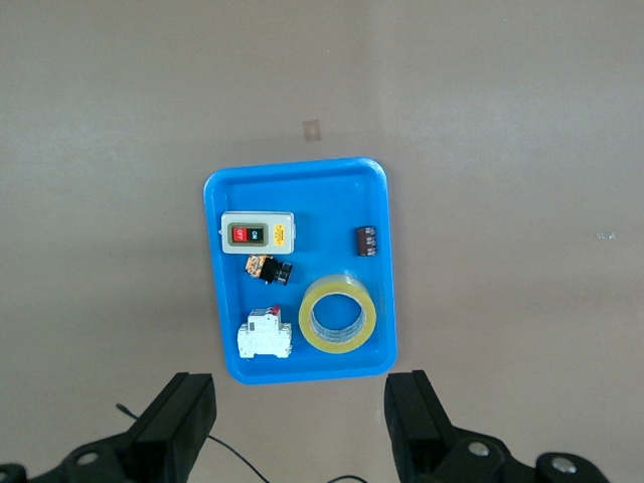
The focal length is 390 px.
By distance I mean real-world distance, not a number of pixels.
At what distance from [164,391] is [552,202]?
606 millimetres

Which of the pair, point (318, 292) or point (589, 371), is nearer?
point (318, 292)

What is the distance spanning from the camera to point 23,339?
626mm

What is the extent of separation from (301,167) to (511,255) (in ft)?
1.147

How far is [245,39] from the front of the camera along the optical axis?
1.810ft

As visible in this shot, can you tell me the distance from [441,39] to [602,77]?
0.790 ft

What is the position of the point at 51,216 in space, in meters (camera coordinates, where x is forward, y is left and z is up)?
(0.593, 0.420, 0.045)

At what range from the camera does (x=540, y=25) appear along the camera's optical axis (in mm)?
548

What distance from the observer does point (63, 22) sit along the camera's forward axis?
548 millimetres

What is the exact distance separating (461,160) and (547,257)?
0.205 meters

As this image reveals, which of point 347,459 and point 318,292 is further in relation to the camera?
point 347,459

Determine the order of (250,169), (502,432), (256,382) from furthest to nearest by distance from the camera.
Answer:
1. (502,432)
2. (256,382)
3. (250,169)

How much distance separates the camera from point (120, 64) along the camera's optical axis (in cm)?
55.7

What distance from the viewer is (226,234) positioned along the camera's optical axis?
0.541 metres

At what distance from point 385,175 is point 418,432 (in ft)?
1.565

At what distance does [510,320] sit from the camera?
62.0cm

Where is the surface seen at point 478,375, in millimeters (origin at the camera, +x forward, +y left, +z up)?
(636, -251, -213)

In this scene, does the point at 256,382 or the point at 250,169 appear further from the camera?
the point at 256,382

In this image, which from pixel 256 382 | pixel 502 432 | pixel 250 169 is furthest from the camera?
pixel 502 432

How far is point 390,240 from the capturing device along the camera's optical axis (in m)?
0.599

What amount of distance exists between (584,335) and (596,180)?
0.810 ft

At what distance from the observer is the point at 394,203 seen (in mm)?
590

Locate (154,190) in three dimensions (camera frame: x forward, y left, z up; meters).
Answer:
(0.587, 0.258, 0.083)
